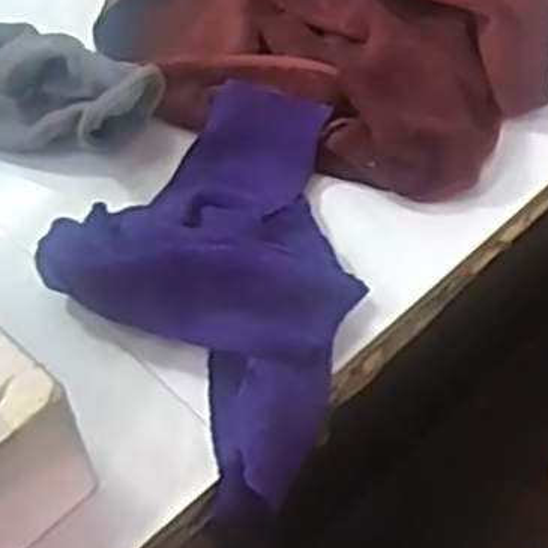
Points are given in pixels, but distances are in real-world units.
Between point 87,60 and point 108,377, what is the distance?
0.151 metres

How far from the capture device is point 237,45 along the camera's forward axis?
1.674 ft

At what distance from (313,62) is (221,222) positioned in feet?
0.360

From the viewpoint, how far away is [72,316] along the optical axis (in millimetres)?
424

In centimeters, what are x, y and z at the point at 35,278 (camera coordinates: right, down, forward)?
(-10.5, 0.2, 43.2)

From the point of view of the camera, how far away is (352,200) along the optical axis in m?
0.463

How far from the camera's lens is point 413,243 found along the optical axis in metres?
0.449

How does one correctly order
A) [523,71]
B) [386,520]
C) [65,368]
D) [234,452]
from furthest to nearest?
[386,520]
[523,71]
[65,368]
[234,452]

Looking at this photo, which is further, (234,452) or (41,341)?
(41,341)

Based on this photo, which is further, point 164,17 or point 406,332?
point 164,17

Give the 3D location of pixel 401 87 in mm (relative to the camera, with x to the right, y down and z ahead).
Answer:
(60, -87, 452)

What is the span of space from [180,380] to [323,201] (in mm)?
114

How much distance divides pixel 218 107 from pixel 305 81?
45mm

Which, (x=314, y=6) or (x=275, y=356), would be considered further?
(x=314, y=6)

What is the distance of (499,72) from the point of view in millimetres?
473

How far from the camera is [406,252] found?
445 millimetres

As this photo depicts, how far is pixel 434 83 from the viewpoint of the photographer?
0.447 m

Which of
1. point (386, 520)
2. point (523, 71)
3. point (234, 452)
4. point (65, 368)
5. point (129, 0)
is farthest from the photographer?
point (386, 520)

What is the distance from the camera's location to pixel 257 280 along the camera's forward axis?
1.359 ft

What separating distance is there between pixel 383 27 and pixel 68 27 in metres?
0.238

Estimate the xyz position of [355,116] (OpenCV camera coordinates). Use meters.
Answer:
(0.038, -0.075, 0.458)

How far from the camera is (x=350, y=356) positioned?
415mm

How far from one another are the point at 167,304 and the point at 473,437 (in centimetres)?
40.6
